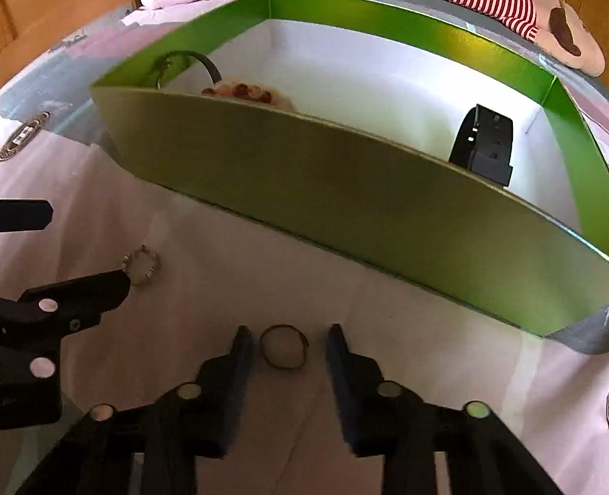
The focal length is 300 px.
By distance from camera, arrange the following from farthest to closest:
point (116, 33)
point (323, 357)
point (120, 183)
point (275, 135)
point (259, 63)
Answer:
point (116, 33) → point (259, 63) → point (120, 183) → point (323, 357) → point (275, 135)

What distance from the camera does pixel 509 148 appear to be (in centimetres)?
10.8

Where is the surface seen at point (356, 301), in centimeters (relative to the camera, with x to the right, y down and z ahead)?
(2.4, 2.4, 13.4)

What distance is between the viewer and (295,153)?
10.2cm

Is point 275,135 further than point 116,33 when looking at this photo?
No

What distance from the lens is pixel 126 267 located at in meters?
0.136

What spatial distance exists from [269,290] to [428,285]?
0.246 feet

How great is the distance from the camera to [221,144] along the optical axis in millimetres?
113

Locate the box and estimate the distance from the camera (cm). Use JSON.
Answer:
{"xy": [343, 185], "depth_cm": 10.5}

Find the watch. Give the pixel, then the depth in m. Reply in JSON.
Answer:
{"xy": [485, 146], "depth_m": 0.111}

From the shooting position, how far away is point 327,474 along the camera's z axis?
95mm

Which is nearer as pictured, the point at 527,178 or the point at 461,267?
the point at 461,267

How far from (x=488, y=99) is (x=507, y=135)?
147 millimetres

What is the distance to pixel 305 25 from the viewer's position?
0.224m

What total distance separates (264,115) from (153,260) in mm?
94

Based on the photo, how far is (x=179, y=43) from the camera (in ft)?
0.501

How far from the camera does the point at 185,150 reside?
125 mm

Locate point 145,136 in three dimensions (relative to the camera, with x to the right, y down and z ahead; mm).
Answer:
(-78, -56, 127)

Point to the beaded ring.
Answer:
(142, 265)

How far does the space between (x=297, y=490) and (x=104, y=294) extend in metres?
0.112

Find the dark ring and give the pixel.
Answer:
(283, 348)
